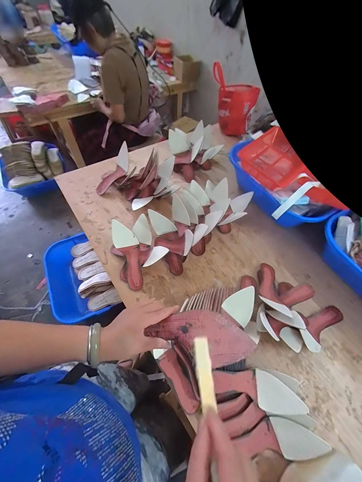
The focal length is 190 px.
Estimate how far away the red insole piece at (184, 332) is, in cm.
34.8
